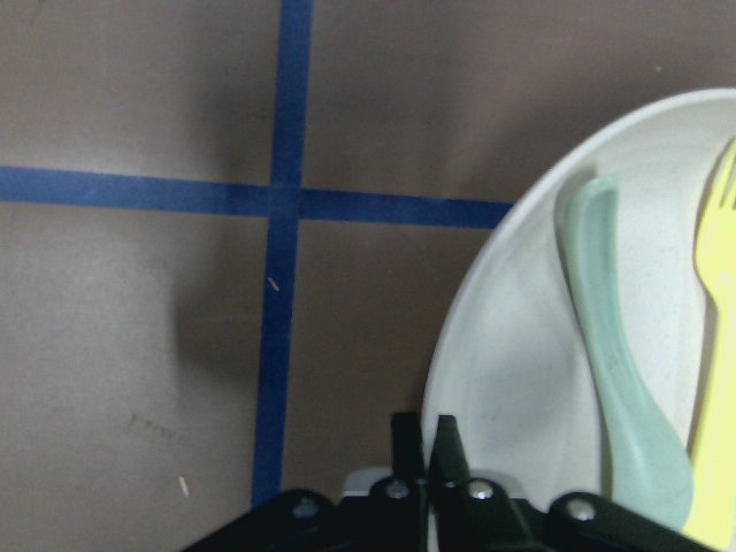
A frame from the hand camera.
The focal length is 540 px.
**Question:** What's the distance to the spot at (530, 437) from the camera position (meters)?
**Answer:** 0.19m.

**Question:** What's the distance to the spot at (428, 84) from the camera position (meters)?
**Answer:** 0.19m.

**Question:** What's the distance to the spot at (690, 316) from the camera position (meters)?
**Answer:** 0.20m.

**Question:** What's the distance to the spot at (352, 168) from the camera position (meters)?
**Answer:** 0.19m.

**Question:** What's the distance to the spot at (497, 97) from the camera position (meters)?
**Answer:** 0.20m.

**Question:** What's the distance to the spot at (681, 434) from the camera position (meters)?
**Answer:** 0.21m.

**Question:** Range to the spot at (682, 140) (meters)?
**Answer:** 0.18m.

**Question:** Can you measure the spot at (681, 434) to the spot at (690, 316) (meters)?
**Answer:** 0.05m.

